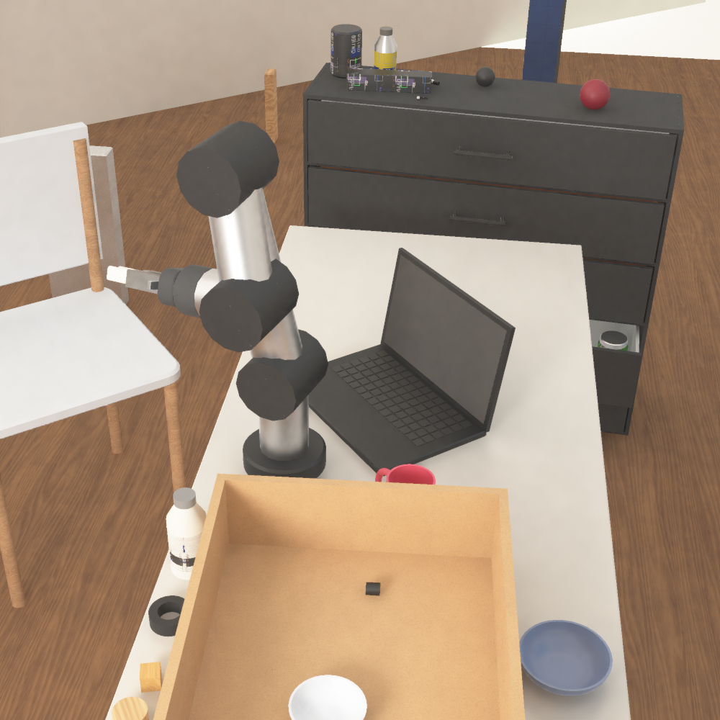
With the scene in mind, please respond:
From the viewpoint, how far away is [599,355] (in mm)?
2662

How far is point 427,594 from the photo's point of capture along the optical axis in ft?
5.087

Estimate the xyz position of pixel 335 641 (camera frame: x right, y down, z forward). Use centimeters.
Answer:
(-3.1, 36.5, 147.6)

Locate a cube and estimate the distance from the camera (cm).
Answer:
[150,677], 139.4 cm

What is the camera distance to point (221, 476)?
157.0cm

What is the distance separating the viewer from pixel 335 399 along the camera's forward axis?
6.283ft

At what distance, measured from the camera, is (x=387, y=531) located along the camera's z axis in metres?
1.597

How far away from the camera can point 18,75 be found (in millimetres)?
4364

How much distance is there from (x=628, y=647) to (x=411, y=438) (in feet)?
2.679

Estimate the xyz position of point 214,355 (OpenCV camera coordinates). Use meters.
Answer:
(-0.408, -0.013, 3.200)

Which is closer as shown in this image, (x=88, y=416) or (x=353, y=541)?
(x=353, y=541)

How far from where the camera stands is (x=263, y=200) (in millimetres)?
1566

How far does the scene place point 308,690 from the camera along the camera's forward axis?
4.549ft

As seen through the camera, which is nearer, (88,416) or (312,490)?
(312,490)

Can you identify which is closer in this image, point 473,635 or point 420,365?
point 473,635

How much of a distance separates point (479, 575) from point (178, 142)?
3.234 meters

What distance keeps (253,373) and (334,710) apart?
19.72 inches

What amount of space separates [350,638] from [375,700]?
4.15 inches
